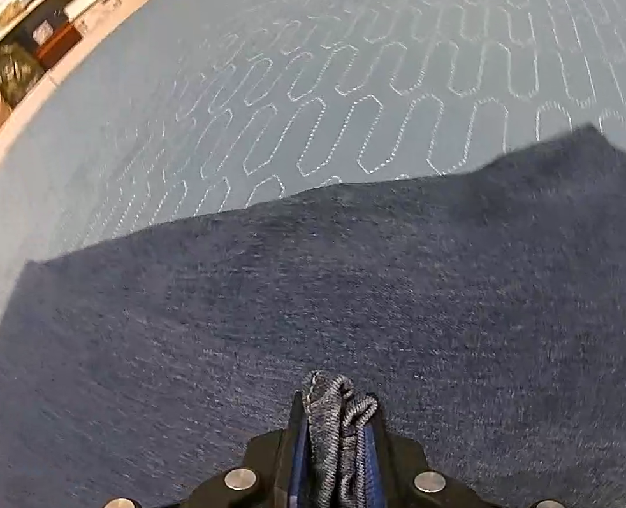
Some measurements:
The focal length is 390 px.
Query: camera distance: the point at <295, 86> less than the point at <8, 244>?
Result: yes
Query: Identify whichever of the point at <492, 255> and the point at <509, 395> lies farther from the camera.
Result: the point at <492, 255>
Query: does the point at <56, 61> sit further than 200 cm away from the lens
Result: no
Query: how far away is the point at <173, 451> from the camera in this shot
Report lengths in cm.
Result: 14.0 cm
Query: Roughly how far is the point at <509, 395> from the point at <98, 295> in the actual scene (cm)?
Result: 21.4 cm
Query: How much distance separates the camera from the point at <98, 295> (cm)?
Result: 20.6 cm
